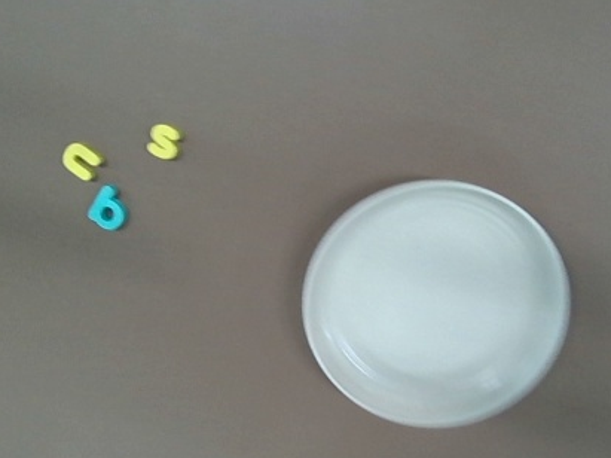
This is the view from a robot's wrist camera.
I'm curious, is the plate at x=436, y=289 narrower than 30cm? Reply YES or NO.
YES
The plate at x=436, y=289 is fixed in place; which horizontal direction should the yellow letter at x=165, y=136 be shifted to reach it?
Right
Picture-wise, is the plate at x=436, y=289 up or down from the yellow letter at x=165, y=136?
Down
